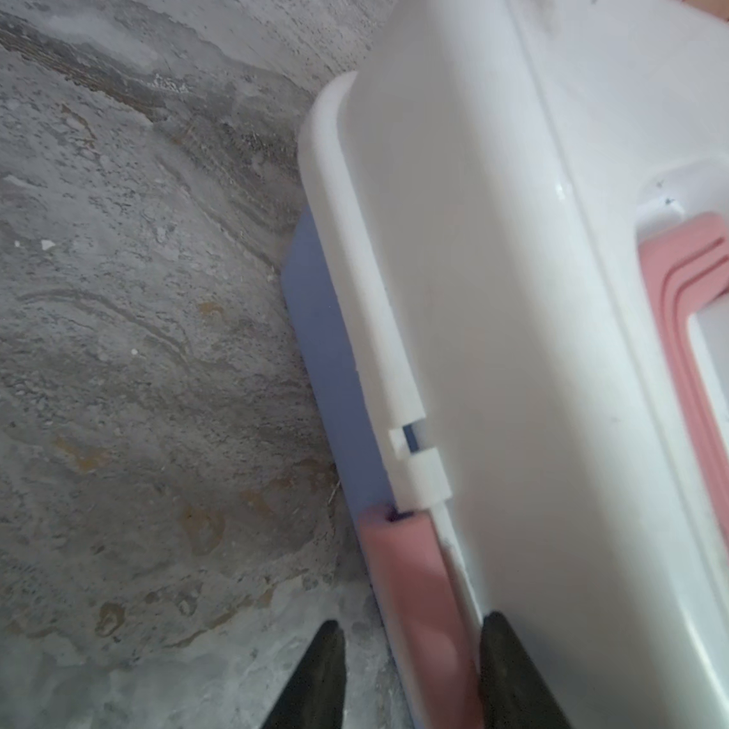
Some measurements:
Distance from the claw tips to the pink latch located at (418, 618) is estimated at 0.6 centimetres.
